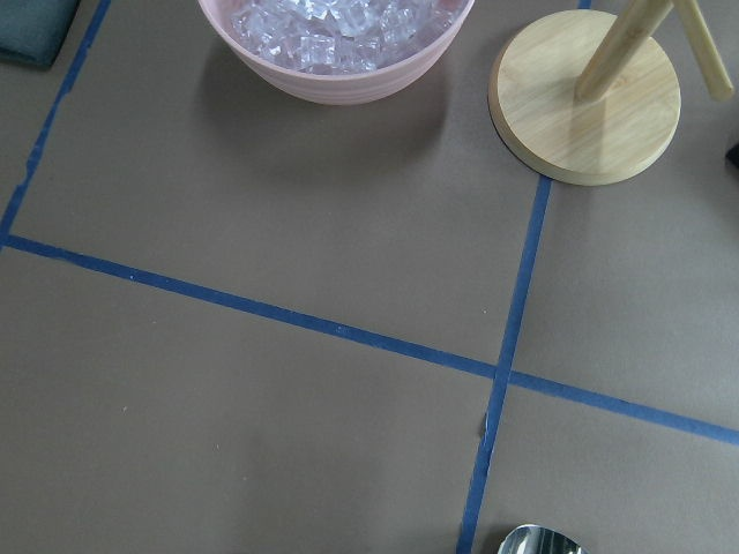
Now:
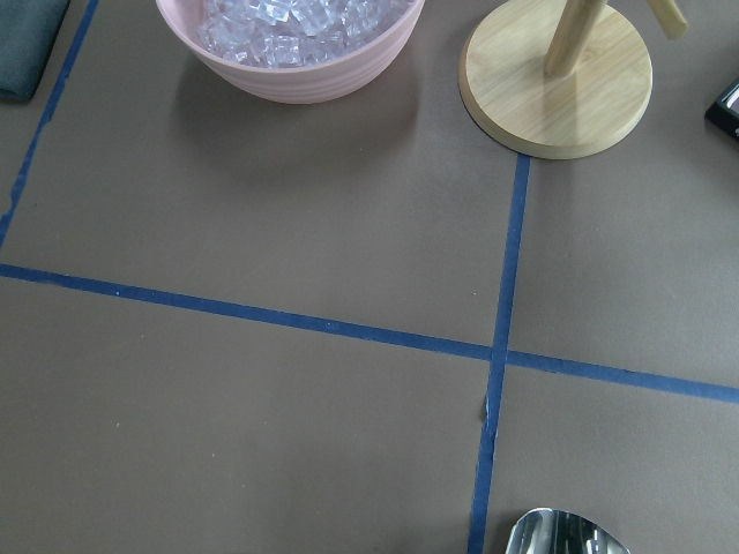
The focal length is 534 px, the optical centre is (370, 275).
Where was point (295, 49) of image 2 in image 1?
[330, 49]
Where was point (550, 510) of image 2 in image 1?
[537, 527]
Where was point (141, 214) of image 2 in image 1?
[158, 198]
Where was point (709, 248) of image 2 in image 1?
[715, 289]
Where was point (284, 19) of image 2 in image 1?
[322, 16]
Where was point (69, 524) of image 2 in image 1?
[71, 501]
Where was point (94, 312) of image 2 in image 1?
[105, 294]
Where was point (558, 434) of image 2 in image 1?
[551, 456]
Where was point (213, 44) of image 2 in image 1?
[246, 34]
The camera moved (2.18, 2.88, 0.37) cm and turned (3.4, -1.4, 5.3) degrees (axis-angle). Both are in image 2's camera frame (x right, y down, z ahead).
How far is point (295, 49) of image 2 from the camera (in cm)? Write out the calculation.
Match in image 1: (330, 49)
Lens distortion: small
With the camera's turn undone = (330, 49) rotated by (-3.4, 1.4, -5.3) degrees = (325, 90)
Shift in y = 90 − 49 = 41 px
Pixels from centre = 90 − 275 = -185 px
Depth = (focal length × move down − pixels from centre × move ahead) / shift = (534 × 2.88 − (-185) × 0.37) / 41 = (1537.92 − (-68.45)) / 41 = 1606.37 / 41 = 39.2 cm
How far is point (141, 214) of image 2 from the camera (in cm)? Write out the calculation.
Match in image 1: (158, 198)
Lens distortion: small
With the camera's turn undone = (158, 198) rotated by (-3.4, 1.4, -5.3) degrees = (169, 250)
Shift in y = 250 − 214 = 36 px
Pixels from centre = 250 − 275 = -25 px
Depth = (focal length × move down − pixels from centre × move ahead) / shift = (534 × 2.88 − (-25) × 0.37) / 36 = (1537.92 − (-9.25)) / 36 = 1547.17 / 36 = 43.0 cm
